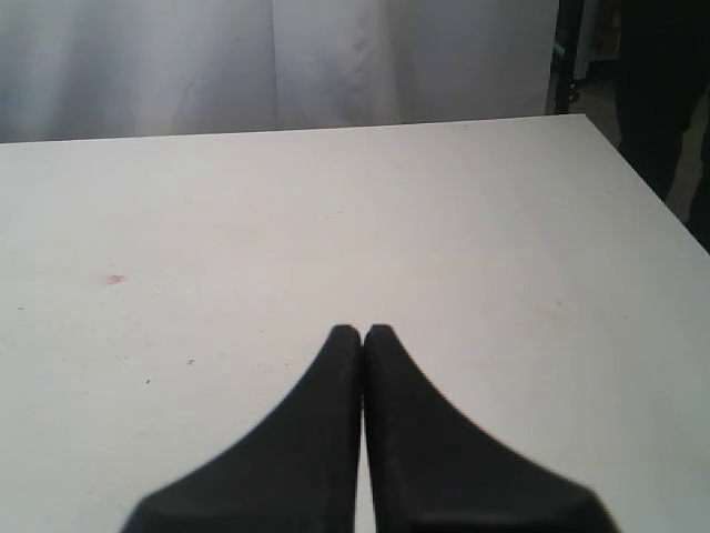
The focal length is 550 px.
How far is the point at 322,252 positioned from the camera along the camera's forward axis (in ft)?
1.51

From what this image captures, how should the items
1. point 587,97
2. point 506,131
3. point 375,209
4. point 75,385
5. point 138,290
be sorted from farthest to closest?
1. point 587,97
2. point 506,131
3. point 375,209
4. point 138,290
5. point 75,385

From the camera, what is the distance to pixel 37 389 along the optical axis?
354mm

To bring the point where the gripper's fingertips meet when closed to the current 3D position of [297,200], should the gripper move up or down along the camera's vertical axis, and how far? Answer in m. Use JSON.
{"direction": "up", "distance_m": 0.076}

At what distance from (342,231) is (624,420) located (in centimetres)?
26.3

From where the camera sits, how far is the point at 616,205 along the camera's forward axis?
0.49m

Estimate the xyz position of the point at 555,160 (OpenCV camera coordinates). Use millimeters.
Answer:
(210, -86, 572)

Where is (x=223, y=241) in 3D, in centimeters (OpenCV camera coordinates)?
(-11.5, -0.1, 48.3)

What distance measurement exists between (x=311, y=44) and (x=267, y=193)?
335mm

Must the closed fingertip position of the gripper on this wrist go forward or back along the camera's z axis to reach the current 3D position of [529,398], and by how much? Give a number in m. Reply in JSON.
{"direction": "forward", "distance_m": 0.209}

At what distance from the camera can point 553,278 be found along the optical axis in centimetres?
41.8

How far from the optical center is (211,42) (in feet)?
2.59

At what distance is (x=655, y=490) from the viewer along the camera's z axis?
0.914 feet

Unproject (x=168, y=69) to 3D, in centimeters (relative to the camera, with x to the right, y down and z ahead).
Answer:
(-27.3, -25.6, 81.0)

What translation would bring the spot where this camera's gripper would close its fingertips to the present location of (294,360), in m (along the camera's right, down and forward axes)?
(-0.041, 0.044, 0.244)

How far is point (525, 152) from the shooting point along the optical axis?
59.0 cm

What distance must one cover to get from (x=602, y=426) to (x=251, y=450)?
0.30m

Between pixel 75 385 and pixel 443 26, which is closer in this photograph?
pixel 75 385

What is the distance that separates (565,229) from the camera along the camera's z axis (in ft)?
1.54

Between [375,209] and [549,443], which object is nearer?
[549,443]

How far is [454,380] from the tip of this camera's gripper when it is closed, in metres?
0.24

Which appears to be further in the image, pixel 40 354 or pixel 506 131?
pixel 506 131

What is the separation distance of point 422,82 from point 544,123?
24.0 cm

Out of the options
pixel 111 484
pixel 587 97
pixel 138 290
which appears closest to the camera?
pixel 111 484

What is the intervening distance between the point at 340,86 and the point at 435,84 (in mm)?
146

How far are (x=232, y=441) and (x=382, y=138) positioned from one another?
41.7cm

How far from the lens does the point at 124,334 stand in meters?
0.39
